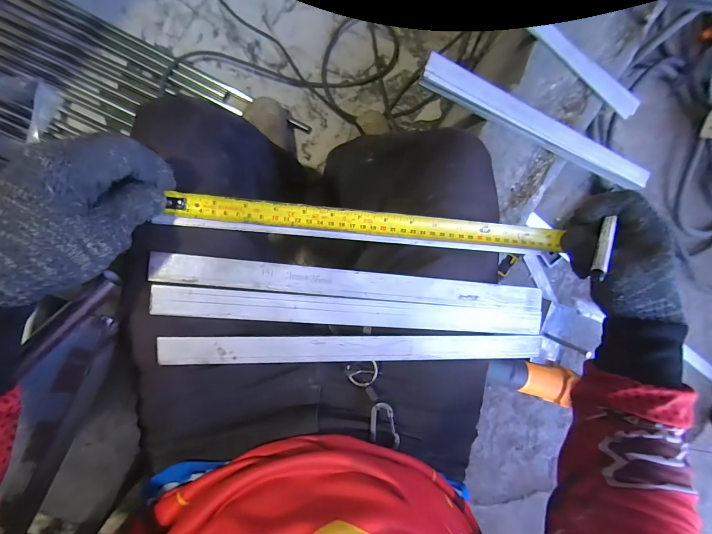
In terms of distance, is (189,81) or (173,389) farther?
(189,81)

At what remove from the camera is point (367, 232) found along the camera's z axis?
1.018ft

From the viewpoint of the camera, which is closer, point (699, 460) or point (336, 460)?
point (336, 460)

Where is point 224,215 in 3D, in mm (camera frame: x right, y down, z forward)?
(-115, -45, 289)

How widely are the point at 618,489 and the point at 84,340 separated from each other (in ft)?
1.61

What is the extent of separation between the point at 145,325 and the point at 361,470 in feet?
0.71

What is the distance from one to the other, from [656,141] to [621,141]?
7.2cm

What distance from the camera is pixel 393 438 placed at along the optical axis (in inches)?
12.31

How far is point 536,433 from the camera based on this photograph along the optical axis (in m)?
0.68

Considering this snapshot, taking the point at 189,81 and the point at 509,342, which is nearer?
the point at 509,342

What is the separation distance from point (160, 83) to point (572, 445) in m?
0.97

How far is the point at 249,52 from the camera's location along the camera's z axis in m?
0.75

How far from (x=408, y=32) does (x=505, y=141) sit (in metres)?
0.50

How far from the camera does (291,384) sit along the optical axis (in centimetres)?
32.0

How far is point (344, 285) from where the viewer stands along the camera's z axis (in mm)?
310

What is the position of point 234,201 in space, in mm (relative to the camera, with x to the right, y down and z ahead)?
(-105, -57, 285)

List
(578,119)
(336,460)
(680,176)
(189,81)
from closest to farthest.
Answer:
(336,460) < (578,119) < (680,176) < (189,81)

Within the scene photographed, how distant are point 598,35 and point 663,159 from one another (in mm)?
310

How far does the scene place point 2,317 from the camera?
0.669 feet

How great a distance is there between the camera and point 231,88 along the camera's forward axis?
752mm

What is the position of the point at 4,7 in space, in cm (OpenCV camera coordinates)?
(-73.2, -53.9, 68.5)

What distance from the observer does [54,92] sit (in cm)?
69.2

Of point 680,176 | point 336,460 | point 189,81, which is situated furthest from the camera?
point 189,81
